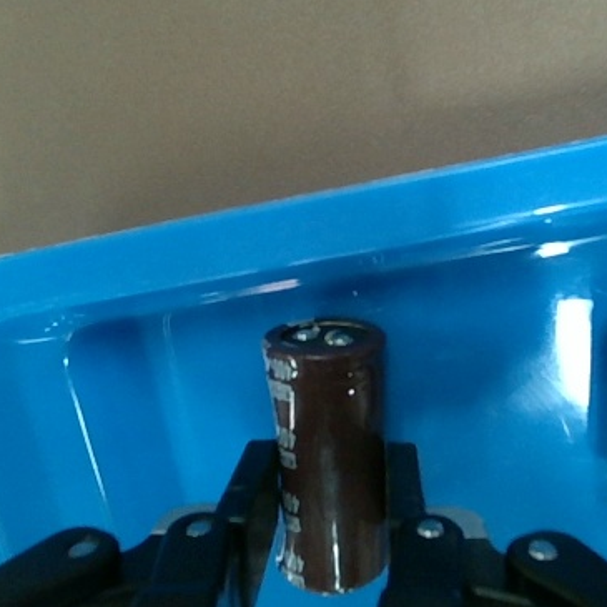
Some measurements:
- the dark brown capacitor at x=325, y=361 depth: 14 centimetres
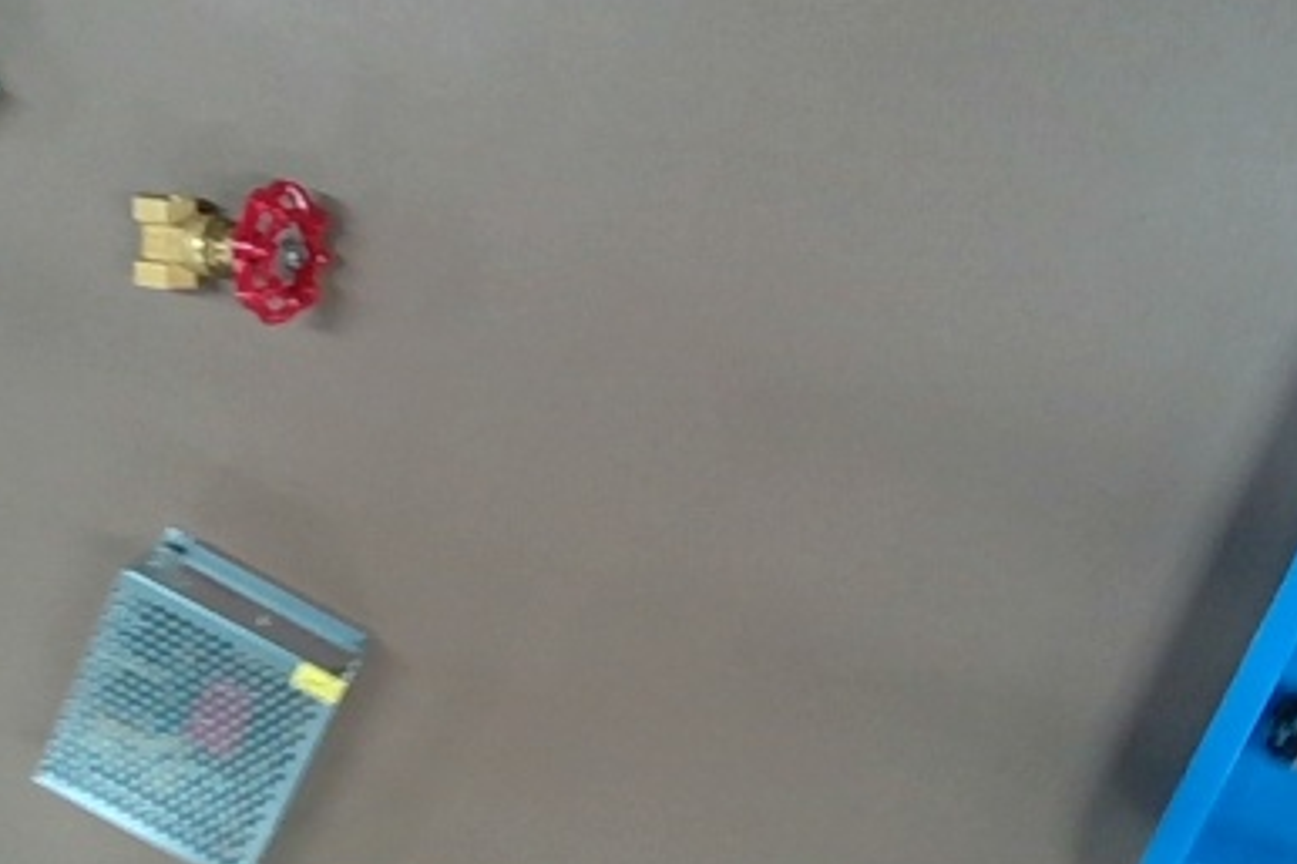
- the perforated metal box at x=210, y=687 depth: 52 centimetres
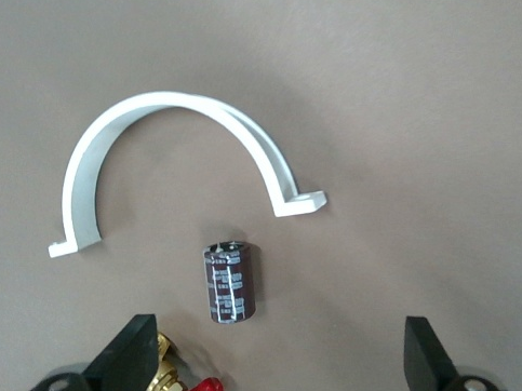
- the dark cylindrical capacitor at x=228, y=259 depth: 26 centimetres
